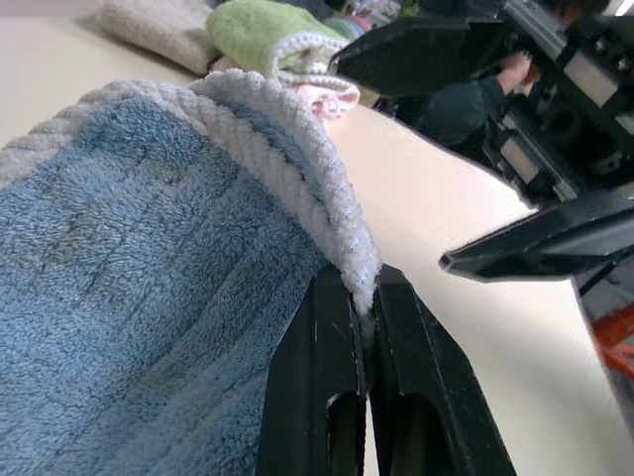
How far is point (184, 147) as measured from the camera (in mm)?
103

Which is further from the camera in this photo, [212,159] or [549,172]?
[549,172]

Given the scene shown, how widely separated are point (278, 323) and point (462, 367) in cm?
4.5

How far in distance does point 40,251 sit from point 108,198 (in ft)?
0.068

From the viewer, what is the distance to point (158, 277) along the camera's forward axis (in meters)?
0.100

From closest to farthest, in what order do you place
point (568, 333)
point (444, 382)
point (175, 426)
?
point (444, 382) → point (175, 426) → point (568, 333)

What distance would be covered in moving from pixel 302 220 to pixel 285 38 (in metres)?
0.324

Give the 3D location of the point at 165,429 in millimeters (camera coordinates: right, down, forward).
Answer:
(-33, 42, 85)

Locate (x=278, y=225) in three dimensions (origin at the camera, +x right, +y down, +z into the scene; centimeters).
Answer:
(-0.9, -0.3, 10.0)

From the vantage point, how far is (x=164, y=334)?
97mm

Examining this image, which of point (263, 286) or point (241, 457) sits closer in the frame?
point (241, 457)

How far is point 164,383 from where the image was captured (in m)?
0.093

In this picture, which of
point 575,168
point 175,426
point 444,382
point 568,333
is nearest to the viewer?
point 444,382

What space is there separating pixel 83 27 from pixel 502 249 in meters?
0.474

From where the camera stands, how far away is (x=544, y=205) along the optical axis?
14.9cm

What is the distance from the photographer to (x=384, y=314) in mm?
70

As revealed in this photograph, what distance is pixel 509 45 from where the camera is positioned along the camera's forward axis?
13.7 cm

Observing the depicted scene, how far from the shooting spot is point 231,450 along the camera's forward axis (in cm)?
7.3

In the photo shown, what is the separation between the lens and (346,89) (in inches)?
18.08

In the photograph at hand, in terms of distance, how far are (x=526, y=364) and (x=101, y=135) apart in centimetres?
27.8

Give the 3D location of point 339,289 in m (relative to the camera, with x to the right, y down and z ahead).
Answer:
(0.004, 0.010, 0.075)

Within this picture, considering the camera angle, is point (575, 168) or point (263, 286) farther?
point (575, 168)

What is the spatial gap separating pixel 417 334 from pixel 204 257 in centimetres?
6.0
